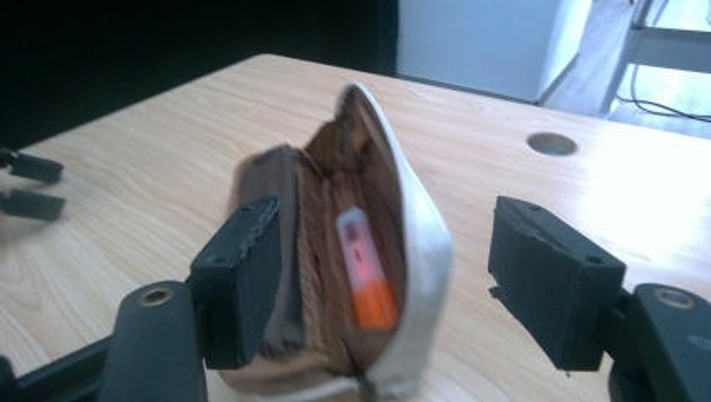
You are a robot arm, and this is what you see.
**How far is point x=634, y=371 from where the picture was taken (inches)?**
~2.4 in

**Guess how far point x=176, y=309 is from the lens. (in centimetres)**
~6.0 cm

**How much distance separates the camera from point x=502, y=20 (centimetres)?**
~157.6 cm

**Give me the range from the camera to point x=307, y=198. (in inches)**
~10.8 in

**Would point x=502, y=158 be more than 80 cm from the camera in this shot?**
No

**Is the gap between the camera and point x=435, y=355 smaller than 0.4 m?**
Yes

